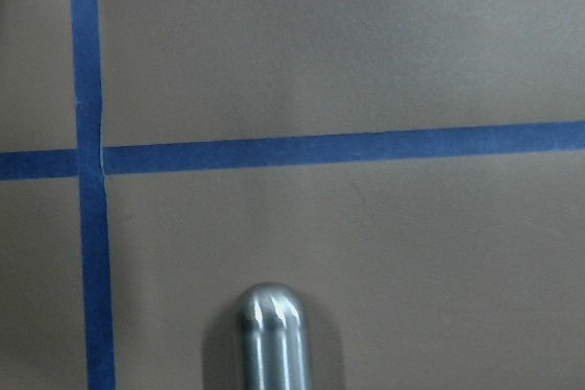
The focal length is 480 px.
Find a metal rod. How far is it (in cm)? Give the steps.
Location: (270, 312)
Edges: (242, 357), (308, 352)
Apparent span = √((308 − 242)² + (357 − 352)²) = 66 px
True span ≈ 2.1 cm
Depth = focal length × true span / apparent span = 480 × 2.1 / 66 = 15.3 cm
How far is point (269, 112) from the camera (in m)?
0.166
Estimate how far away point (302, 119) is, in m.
0.166
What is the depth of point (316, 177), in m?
0.165
